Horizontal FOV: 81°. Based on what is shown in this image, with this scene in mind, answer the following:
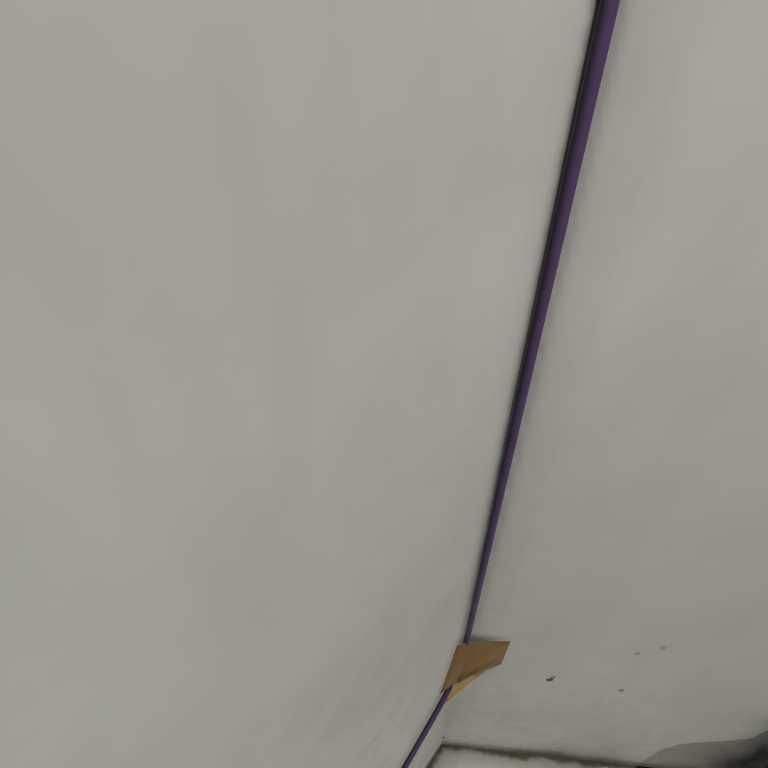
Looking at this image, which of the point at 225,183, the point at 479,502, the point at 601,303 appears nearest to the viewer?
the point at 225,183

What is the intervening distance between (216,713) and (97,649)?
64 millimetres

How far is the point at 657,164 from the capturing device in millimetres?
153

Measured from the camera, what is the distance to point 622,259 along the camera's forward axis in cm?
17.4

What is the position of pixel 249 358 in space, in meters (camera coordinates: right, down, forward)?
(-0.026, -0.005, 0.087)

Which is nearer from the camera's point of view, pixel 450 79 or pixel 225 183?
pixel 225 183

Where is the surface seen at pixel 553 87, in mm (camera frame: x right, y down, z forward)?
(49, -85, 129)

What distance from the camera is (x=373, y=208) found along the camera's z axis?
95 mm

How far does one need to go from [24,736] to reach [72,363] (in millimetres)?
76

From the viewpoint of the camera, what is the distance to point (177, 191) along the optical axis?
0.212 feet

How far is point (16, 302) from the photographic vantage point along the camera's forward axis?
0.184ft

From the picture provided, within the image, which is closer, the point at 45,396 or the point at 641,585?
the point at 45,396

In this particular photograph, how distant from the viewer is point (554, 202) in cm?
16.1

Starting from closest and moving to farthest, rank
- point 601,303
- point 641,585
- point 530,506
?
1. point 601,303
2. point 530,506
3. point 641,585

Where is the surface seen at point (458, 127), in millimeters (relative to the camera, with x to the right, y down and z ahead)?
(17, -60, 105)

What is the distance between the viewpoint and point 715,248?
16.8 centimetres

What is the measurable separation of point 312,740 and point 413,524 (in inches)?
4.60

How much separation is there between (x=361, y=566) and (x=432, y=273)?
0.110 m

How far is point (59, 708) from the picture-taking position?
0.088m

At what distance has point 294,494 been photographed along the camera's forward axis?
11.7 centimetres

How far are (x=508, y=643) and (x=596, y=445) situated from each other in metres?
0.250

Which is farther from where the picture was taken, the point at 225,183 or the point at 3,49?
the point at 225,183

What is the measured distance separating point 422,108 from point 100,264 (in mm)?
70
